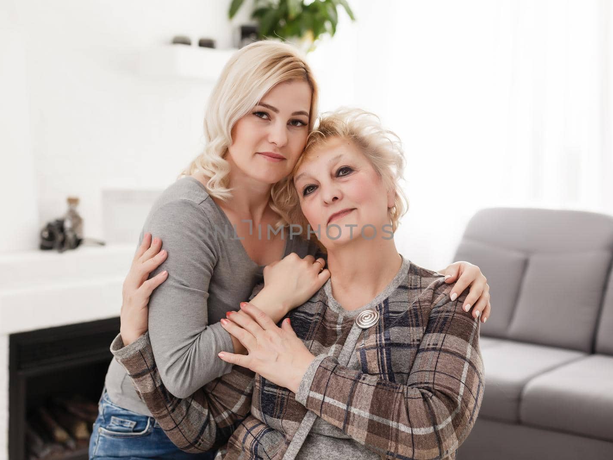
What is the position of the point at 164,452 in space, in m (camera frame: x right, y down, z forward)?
(-0.33, 0.52, 1.47)

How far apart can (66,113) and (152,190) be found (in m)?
0.60

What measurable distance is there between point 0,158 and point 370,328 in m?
2.08

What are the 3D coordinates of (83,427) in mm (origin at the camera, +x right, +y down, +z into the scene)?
(-1047, 929, 2921)

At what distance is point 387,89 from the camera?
13.4 ft

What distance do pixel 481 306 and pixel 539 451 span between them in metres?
1.42

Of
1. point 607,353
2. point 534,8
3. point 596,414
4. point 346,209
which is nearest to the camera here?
point 346,209

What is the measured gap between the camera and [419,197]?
3.91 meters

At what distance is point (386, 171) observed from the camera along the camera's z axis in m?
1.39

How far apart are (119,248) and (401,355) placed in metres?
2.08

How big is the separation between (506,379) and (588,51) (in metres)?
1.76

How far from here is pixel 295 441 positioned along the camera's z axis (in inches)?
48.1

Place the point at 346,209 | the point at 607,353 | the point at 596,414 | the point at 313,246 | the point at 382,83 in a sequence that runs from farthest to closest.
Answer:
the point at 382,83 → the point at 607,353 → the point at 596,414 → the point at 313,246 → the point at 346,209

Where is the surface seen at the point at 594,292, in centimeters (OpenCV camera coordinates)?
(131, 29, 289)

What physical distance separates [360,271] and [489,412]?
1.41 meters

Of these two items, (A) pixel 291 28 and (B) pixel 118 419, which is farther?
(A) pixel 291 28

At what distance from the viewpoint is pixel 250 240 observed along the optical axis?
153 cm

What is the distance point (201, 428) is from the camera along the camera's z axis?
4.51 ft

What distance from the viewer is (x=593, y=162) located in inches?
126

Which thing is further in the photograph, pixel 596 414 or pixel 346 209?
pixel 596 414

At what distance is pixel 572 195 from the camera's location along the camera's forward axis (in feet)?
10.8

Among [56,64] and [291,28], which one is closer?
[56,64]

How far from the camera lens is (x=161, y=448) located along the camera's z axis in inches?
57.5
